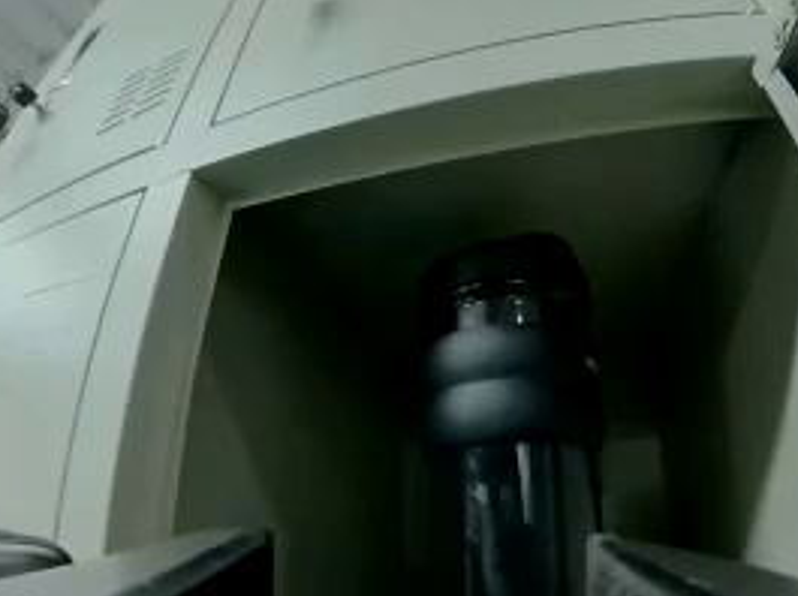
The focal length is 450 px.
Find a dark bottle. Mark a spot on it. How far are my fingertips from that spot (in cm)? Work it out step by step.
Where the fingertips would meet: pixel (388, 521), depth ~ 10.7 cm
Dark bottle: pixel (507, 471), depth ~ 17.7 cm
Ahead = object depth - fingertip depth = 17.7 - 10.7 = 7.0 cm
Right of the fingertips ~ 4.4 cm
Down from the fingertips ~ 1.3 cm
Straight-line distance = sqrt(ahead**2 + right**2 + down**2) = sqrt(7.0**2 + 4.4**2 + 1.3**2) = 8.4 cm
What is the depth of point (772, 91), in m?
0.132
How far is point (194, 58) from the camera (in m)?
0.263
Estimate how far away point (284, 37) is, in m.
0.236
